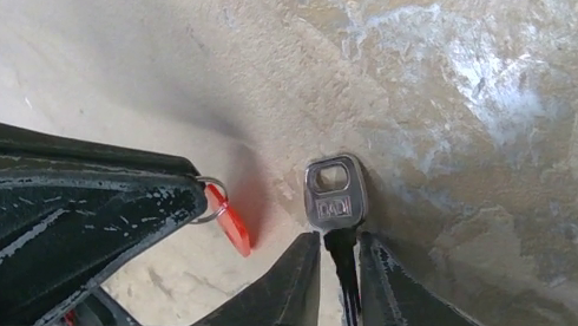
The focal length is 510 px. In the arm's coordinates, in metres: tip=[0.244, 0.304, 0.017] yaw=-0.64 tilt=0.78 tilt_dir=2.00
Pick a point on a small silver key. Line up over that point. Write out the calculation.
Small silver key: pixel (334, 176)
Spot straight below the gripper: (362, 254)
Gap right in the image ≈ -0.008 m
Gap up in the image ≈ 0.025 m
Image right, in the arm's axes = (cos(yaw), sin(yaw)) = (cos(-0.64), sin(-0.64)) = (0.802, -0.597)
Image up, in the arm's axes = (-sin(yaw), cos(yaw)) = (0.597, 0.802)
Move = gap right × image right + gap up × image up = -0.008 × (0.802, -0.597) + 0.025 × (0.597, 0.802) = (0.009, 0.025) m
Goal = tip + move = (0.244, 0.304) + (0.009, 0.025) = (0.253, 0.329) m
Distance to move = √(0.009² + 0.025²) = 0.027 m
Lined up to begin with (within 0.02 m)? 0.027 ≥ 0.02, so no
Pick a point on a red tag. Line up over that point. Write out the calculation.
Red tag: pixel (230, 222)
Spot straight below the gripper: (362, 254)
Gap right in the image ≈ -0.058 m
Gap up in the image ≈ -0.009 m (as if seen from straight overhead; perspective puts the point's pixel above the landing spot)
Image right, in the arm's axes = (cos(yaw), sin(yaw)) = (cos(-0.64), sin(-0.64)) = (0.802, -0.597)
Image up, in the arm's axes = (-sin(yaw), cos(yaw)) = (0.597, 0.802)
Move = gap right × image right + gap up × image up = -0.058 × (0.802, -0.597) + (-0.009) × (0.597, 0.802) = (-0.052, 0.027) m
Goal = tip + move = (0.244, 0.304) + (-0.052, 0.027) = (0.192, 0.331) m
Distance to move = √((-0.052)² + 0.027²) = 0.059 m
Lined up to begin with (within 0.02 m)? 0.059 ≥ 0.02, so no
